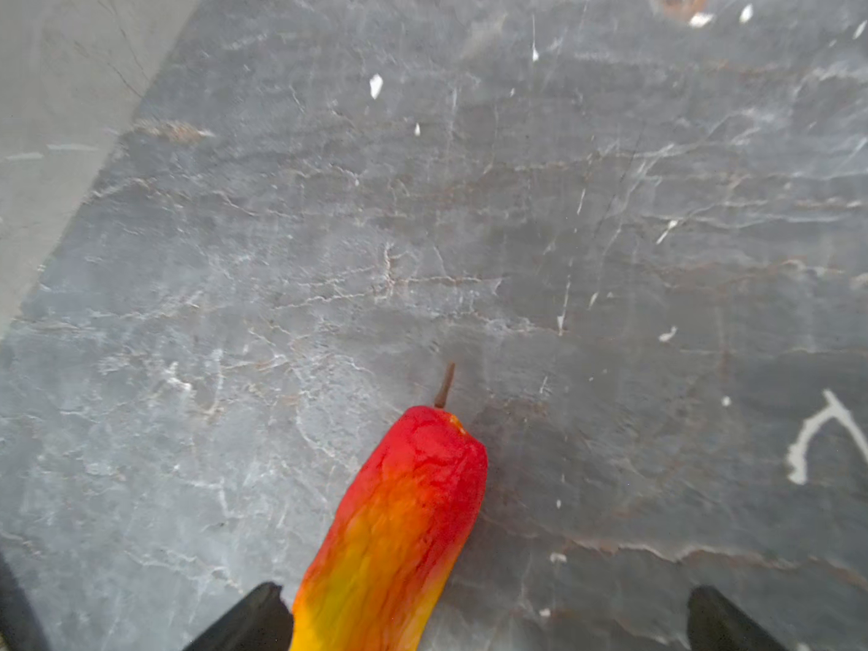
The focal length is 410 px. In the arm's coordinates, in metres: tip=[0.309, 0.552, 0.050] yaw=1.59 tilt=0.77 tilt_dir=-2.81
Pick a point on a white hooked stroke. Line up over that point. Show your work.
White hooked stroke: at (838, 412)
Spot straight below the gripper: (524, 569)
Error right in the image ≈ 0.089 m
Error up in the image ≈ 0.041 m
Image right, in the arm's axes = (cos(yaw), sin(yaw)) = (cos(1.59), sin(1.59)) = (-0.019, 1.000)
Image up, in the arm's axes = (-sin(yaw), cos(yaw)) = (-1.000, -0.019)
Move = error right × image right + error up × image up = 0.089 × (-0.019, 1.000) + 0.041 × (-1.000, -0.019) = (-0.043, 0.088) m
Goal = tip + move = (0.309, 0.552) + (-0.043, 0.088) = (0.266, 0.640) m
Distance to move = √((-0.043)² + 0.088²) = 0.098 m
Lined up before the move (within 0.02 m)? 0.098 ≥ 0.02, so no
